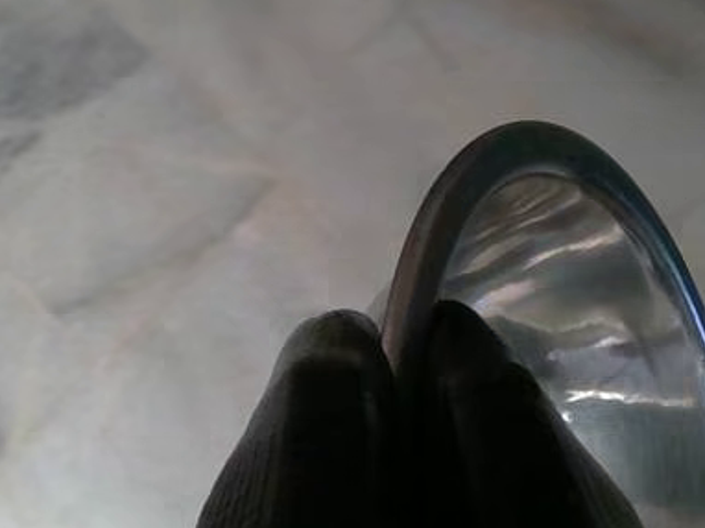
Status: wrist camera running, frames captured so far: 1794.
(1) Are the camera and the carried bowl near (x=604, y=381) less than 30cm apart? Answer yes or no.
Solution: Yes.
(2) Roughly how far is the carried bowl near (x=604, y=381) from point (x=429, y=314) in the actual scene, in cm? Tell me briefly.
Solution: ~9.9cm
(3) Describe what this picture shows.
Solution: Two dark gripper fingers pinch the rim of a shiny, rounded metallic object above a pale, marble-like surface.
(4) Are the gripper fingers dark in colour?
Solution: Yes, they are dark.
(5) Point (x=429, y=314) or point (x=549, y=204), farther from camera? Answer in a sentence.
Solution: Point (x=549, y=204) is farther.
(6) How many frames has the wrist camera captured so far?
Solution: The wrist camera has captured 1794 frames so far.
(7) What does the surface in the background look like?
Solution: It is a pale, marble-like surface with faint grey and pinkish markings.
